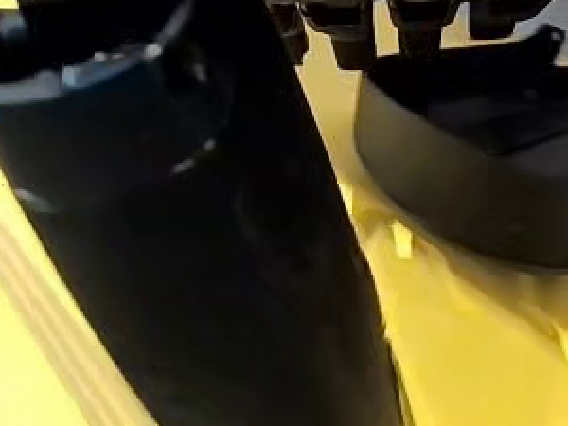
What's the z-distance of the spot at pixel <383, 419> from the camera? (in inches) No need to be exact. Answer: 4 in from the camera.
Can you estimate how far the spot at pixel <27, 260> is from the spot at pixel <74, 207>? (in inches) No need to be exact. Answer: About 5 in, straight-line.
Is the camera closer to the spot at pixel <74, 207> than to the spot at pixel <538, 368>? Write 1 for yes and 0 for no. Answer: 1
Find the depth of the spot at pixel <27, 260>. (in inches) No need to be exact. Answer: Roughly 7 in.
